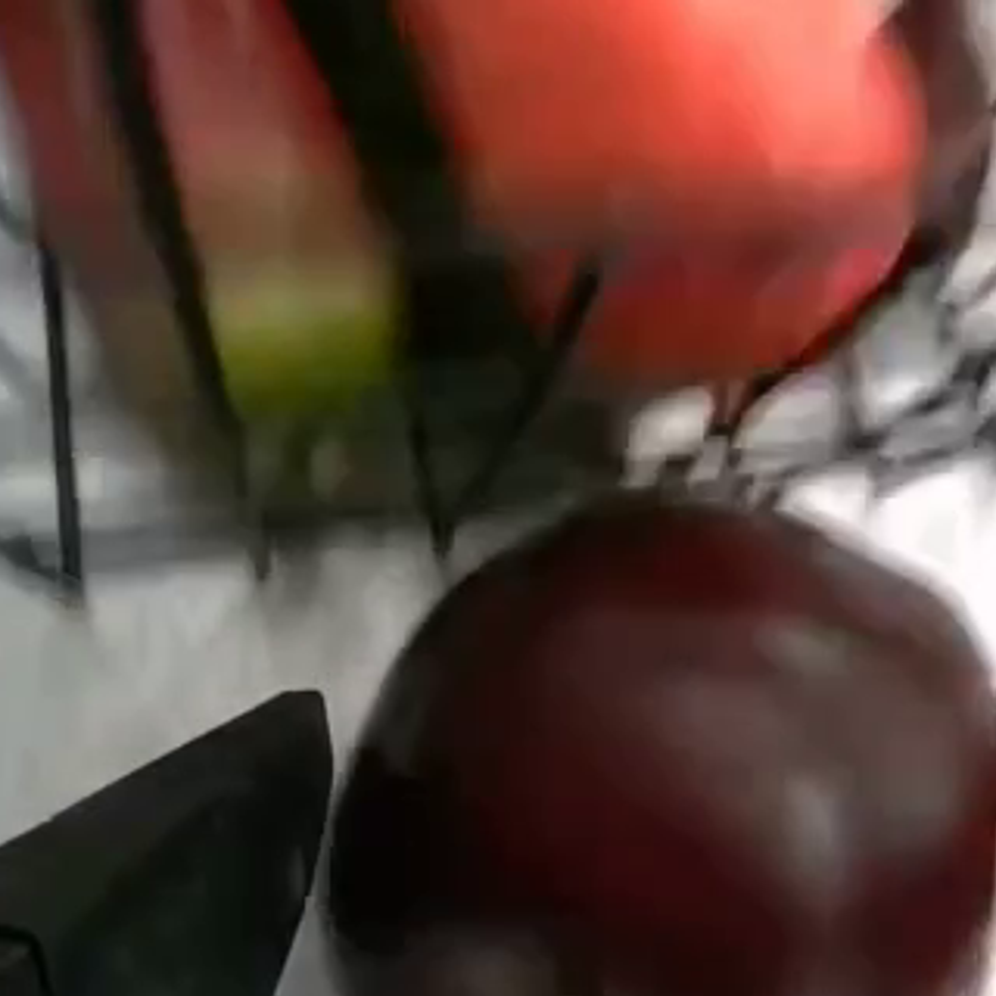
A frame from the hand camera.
> fingers to the dark purple round fruit at pixel (683,807) how far
0.9 in.
